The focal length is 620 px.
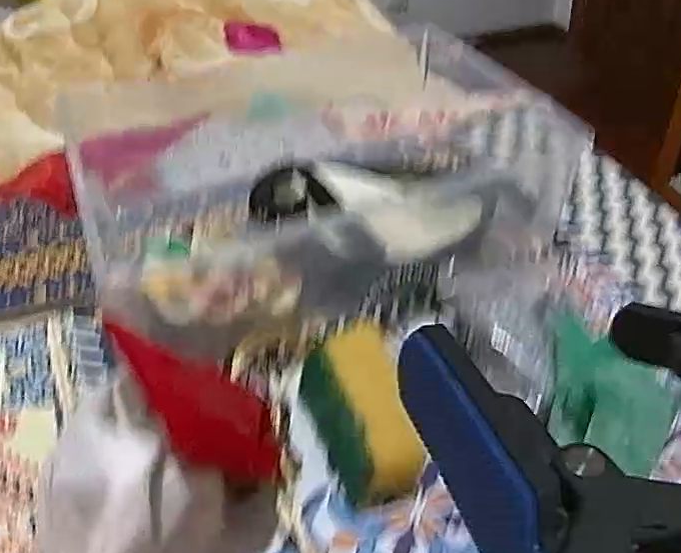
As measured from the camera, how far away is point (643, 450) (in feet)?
0.679

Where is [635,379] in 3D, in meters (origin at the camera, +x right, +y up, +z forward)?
(0.117, -0.044, 0.220)

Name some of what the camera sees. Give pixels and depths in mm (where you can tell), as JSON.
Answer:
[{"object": "black-and-white pouch", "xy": [377, 207], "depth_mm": 251}, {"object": "clear plastic bin", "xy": [326, 207]}]

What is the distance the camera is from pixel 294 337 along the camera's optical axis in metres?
0.290

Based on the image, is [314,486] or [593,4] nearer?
[314,486]

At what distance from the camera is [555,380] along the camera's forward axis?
0.239 metres

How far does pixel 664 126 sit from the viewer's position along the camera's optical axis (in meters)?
1.977

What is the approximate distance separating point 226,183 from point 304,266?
0.147 metres

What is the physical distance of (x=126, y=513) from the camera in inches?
5.77

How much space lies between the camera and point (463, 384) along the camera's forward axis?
10.3 cm

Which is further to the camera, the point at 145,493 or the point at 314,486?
the point at 314,486

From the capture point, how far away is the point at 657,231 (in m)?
0.370

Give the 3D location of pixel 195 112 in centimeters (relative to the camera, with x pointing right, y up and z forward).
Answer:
(-8.5, 9.8, 35.1)

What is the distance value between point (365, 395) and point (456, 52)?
0.806 ft

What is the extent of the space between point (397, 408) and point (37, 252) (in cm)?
22.4

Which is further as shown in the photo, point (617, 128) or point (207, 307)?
point (617, 128)

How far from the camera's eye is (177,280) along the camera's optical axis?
0.225 meters

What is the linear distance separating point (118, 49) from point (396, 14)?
1408mm
